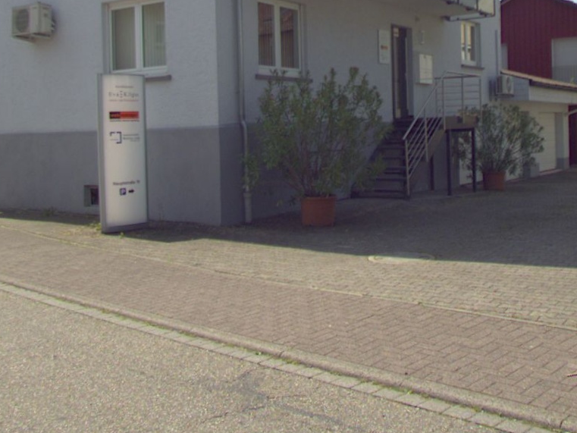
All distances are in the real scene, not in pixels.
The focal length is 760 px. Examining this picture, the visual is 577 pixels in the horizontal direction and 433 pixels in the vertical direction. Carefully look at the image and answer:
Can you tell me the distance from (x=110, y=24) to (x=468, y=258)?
24.2ft

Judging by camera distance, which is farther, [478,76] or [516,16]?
[516,16]

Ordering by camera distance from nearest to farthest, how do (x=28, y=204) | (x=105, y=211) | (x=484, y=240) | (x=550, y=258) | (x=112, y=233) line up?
(x=550, y=258) → (x=484, y=240) → (x=112, y=233) → (x=105, y=211) → (x=28, y=204)

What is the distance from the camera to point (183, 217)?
39.0 feet

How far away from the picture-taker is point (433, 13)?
17.0 metres

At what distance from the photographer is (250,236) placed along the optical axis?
11.1 meters

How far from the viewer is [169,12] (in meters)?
11.8

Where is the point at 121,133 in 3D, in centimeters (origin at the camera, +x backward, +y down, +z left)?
(-1120, -121, 246)

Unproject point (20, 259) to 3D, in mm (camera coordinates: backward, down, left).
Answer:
(-9929, 519, 3427)

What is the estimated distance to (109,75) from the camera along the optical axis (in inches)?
507

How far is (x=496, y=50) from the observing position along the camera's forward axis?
21.5 meters

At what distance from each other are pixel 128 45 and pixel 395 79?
6419 millimetres

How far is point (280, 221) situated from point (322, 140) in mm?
1889

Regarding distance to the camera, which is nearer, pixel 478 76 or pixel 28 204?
pixel 28 204

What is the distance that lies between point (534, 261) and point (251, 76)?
18.2ft

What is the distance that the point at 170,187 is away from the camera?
12.0 m

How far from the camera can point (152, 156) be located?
1214 cm

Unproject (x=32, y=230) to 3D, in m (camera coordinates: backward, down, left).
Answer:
(-12.60, 0.20, 4.15)

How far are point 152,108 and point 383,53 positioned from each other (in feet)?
18.9

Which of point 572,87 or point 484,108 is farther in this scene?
point 572,87

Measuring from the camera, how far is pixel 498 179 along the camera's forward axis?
1814cm

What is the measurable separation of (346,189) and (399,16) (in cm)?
703

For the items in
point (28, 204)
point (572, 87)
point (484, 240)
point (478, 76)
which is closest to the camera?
point (484, 240)
